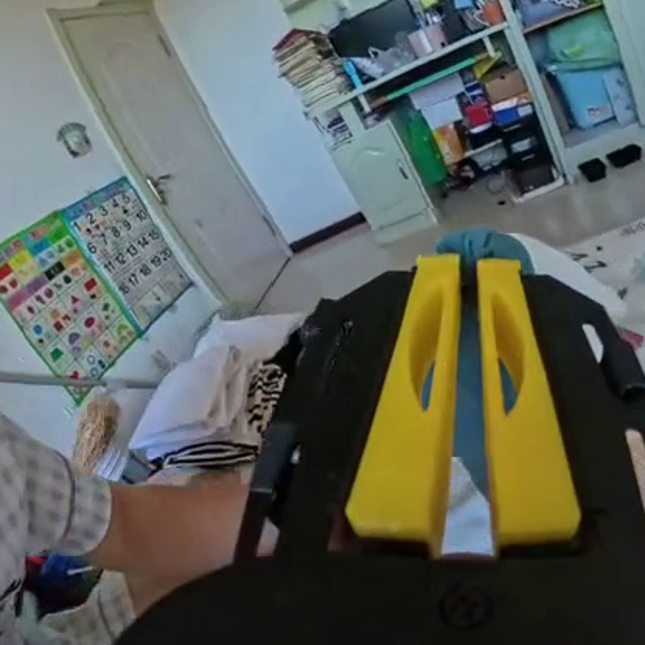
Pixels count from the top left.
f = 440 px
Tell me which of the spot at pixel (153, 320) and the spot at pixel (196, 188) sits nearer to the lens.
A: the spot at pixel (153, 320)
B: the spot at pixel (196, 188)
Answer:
A
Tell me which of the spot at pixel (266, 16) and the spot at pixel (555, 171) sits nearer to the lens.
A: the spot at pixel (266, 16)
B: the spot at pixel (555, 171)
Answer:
B
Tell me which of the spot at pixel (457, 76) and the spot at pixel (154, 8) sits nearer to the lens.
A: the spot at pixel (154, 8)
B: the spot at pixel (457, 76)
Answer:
B
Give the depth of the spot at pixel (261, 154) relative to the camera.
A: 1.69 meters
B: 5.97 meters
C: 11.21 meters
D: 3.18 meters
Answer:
D
